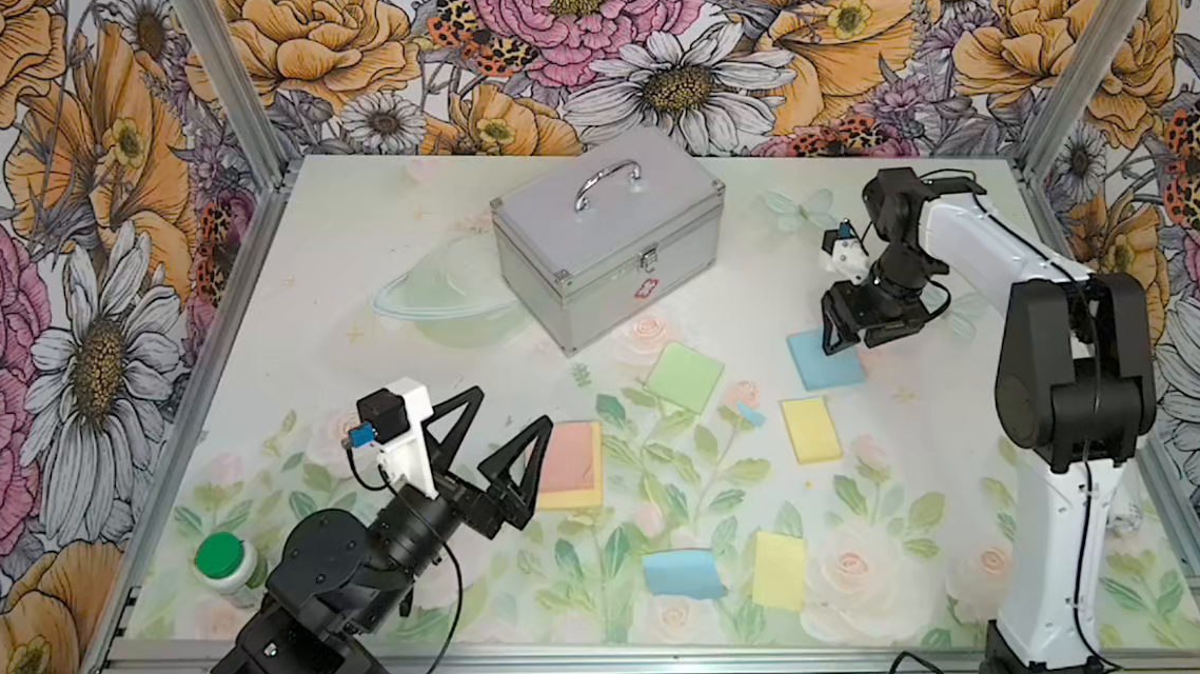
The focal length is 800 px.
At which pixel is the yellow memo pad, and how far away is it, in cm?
(780, 577), 85.1 cm
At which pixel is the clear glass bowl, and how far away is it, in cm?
(464, 296), 108.0 cm
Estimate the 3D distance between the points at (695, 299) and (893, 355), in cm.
26.3
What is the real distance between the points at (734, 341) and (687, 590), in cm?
32.7
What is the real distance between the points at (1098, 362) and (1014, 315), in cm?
7.9
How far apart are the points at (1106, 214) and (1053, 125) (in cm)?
16.8
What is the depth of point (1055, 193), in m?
1.24
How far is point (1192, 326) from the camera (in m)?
0.95
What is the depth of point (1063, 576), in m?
0.62
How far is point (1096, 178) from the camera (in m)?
1.13
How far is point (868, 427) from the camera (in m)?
0.96
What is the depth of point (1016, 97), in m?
1.20
